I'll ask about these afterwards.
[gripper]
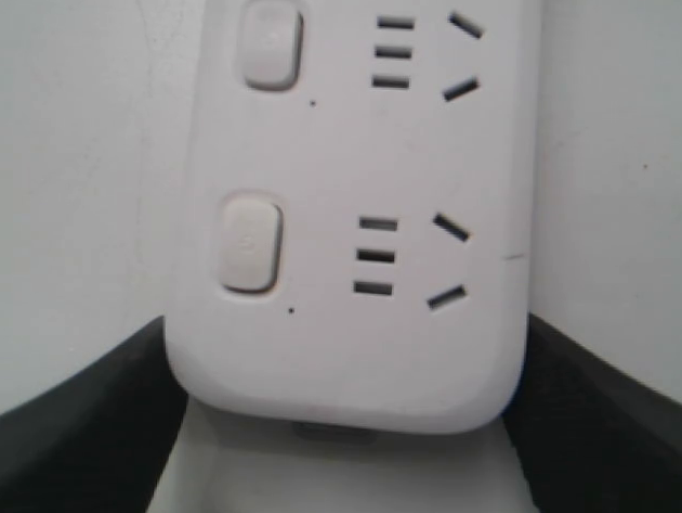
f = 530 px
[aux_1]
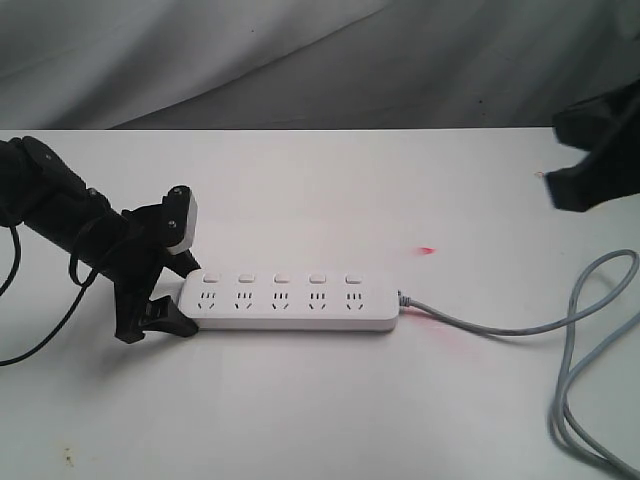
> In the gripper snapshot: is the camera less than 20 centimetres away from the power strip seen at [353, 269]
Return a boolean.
True
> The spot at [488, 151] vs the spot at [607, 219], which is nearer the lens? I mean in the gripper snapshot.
The spot at [488, 151].
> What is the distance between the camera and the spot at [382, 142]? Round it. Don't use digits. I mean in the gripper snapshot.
Ten centimetres.
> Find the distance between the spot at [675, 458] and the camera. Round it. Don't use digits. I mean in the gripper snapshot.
Six centimetres.
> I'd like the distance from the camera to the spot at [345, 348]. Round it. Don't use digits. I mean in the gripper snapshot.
Ten centimetres.
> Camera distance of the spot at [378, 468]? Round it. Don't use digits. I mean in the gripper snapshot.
Thirteen centimetres.
